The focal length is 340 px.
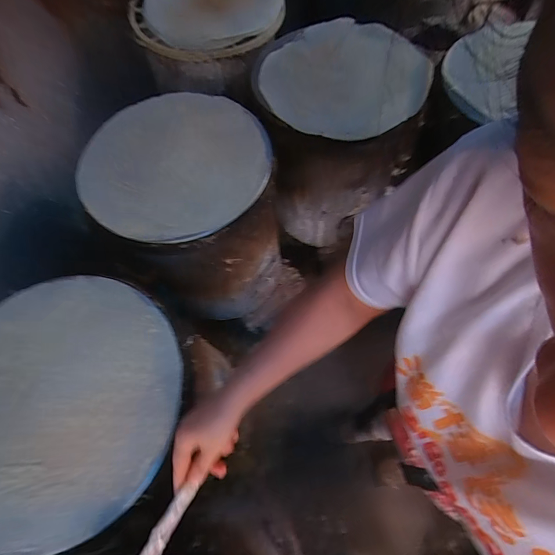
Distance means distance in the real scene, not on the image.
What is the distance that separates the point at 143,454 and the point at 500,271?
466 mm

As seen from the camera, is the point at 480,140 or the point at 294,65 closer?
the point at 480,140

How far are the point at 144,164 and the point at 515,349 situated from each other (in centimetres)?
65.6

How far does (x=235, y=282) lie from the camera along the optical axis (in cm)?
83.0

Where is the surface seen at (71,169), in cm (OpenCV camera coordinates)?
(-60.4, -31.7, 99.1)

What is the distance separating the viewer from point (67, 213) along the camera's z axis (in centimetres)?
97.7

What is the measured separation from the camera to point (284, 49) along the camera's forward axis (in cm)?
76.7

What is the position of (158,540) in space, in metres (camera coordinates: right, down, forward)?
(-0.139, 0.308, 0.395)

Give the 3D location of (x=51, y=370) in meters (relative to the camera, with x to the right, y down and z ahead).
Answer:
(-0.324, 0.134, 0.486)

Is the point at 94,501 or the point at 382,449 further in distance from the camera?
the point at 382,449

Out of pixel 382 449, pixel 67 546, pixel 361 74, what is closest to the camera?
pixel 67 546

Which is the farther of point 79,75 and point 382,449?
point 382,449

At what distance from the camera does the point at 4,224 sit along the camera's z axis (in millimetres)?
816

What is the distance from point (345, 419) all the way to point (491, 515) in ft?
3.340

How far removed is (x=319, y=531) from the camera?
1.107 m

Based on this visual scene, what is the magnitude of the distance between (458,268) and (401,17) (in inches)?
47.15

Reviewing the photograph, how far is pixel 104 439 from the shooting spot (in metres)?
0.454

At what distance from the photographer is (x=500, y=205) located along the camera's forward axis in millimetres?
199

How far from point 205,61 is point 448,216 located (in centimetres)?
84.4

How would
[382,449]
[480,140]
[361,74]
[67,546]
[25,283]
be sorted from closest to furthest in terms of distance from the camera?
[480,140] → [67,546] → [361,74] → [25,283] → [382,449]

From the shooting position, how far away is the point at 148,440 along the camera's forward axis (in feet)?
1.502

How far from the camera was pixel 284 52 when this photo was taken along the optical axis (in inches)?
29.95

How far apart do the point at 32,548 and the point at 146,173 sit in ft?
1.929
